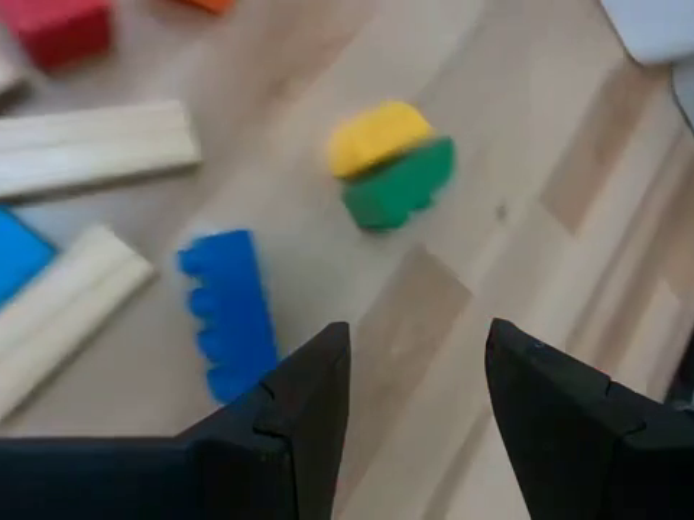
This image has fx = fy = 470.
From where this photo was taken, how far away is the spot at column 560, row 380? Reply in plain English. I'd estimate 0.072 m.
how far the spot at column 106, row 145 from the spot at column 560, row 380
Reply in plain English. roughly 0.163 m
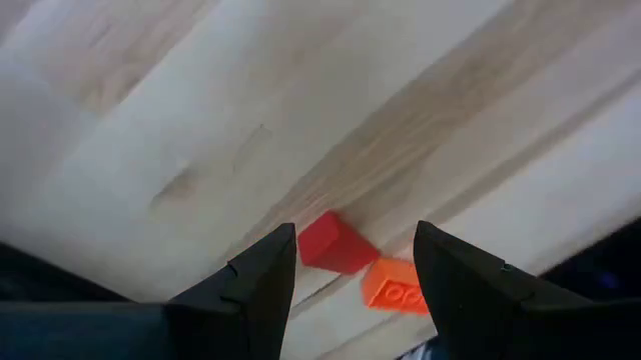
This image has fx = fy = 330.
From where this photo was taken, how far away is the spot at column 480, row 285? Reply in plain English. I'd estimate 0.067 m.
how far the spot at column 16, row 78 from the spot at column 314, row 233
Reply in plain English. roughly 0.171 m
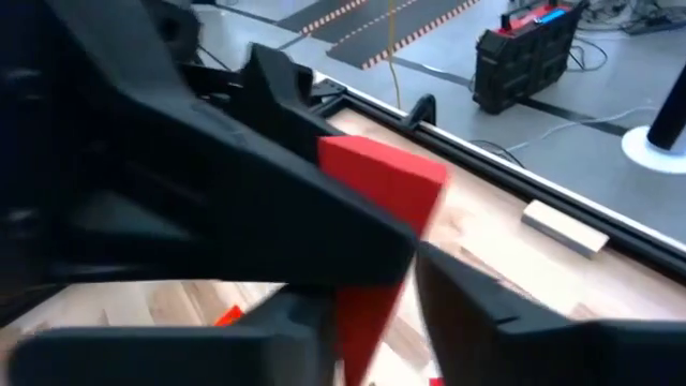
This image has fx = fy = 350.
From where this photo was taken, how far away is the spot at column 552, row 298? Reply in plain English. I'd estimate 0.324 m.
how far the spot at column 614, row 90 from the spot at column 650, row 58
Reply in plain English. roughly 0.411 m
